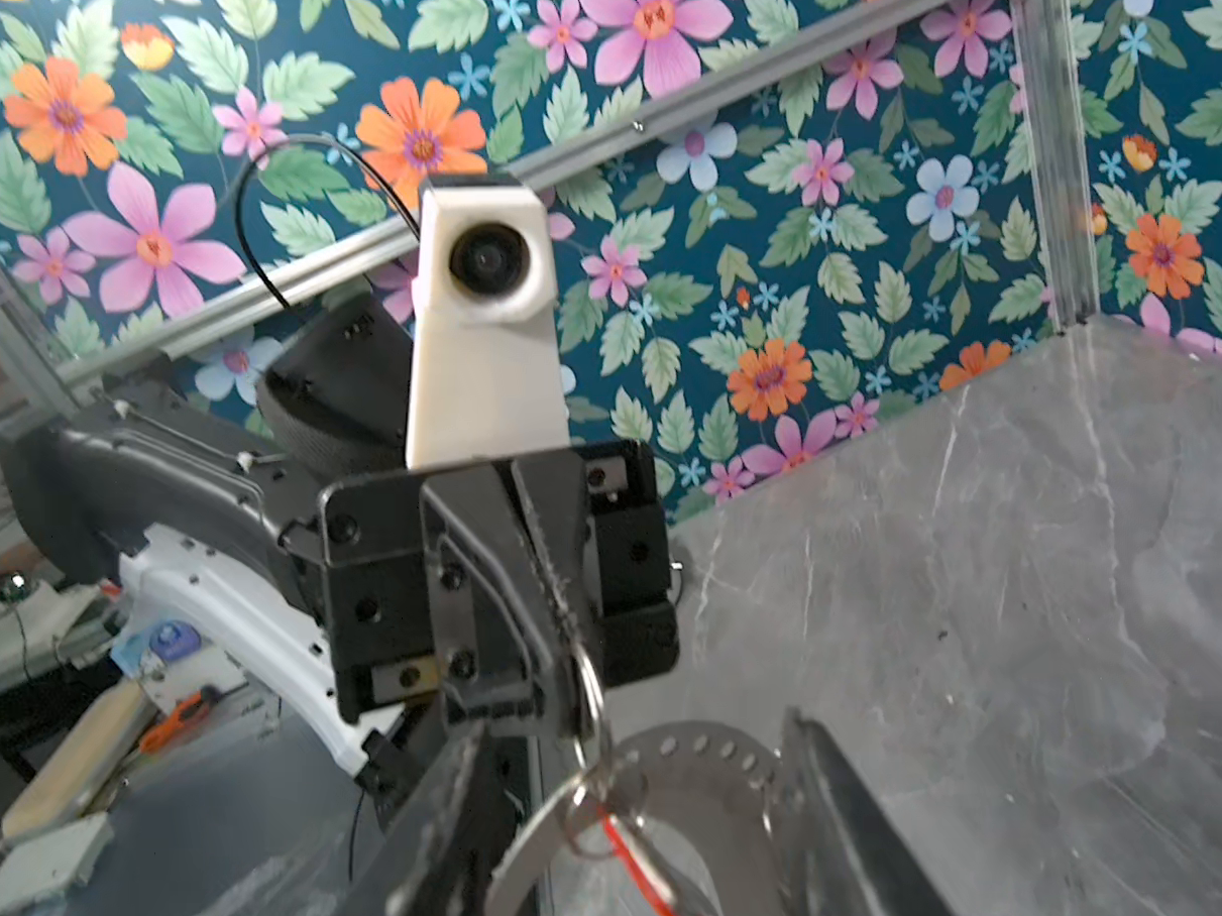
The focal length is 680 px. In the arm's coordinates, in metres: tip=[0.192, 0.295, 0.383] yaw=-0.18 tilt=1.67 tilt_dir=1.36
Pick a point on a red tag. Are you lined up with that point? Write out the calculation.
Red tag: pixel (657, 884)
Spot straight below the gripper: below the image
Gap right in the image ≈ -0.009 m
Gap up in the image ≈ 0.010 m
Image right, in the arm's axes = (cos(yaw), sin(yaw)) = (cos(-0.18), sin(-0.18)) = (0.984, -0.179)
Image up, in the arm's axes = (-sin(yaw), cos(yaw)) = (0.179, 0.984)
Move = gap right · image right + gap up · image up = -0.009 · (0.984, -0.179) + 0.010 · (0.179, 0.984) = (-0.007, 0.011) m
Target = tip + move = (0.192, 0.295) + (-0.007, 0.011) = (0.185, 0.306) m
Distance to move = √((-0.007)² + 0.011²) = 0.013 m
Lined up (within 0.02 m)? 0.013 < 0.02, so yes
